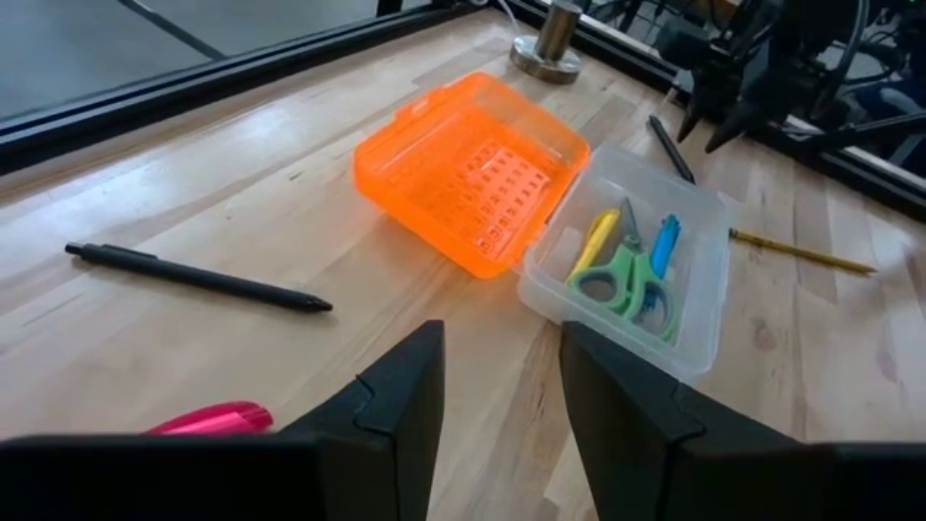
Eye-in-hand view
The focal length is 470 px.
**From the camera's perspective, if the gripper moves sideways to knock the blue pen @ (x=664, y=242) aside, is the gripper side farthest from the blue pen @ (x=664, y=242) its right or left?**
left

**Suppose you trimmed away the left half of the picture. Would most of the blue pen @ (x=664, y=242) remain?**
yes

